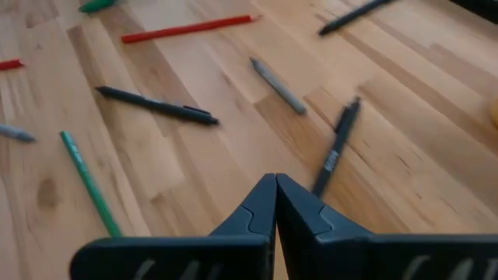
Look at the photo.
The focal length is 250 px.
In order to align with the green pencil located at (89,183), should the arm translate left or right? Left.
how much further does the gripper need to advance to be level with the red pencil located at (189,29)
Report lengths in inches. 9.3 inches.
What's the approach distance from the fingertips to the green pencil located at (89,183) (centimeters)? 9.4 centimeters.
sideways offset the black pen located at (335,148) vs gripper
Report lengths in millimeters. 59 millimeters right.
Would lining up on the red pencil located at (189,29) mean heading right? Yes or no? No.
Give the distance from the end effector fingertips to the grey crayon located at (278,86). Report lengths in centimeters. 16.1 centimeters.
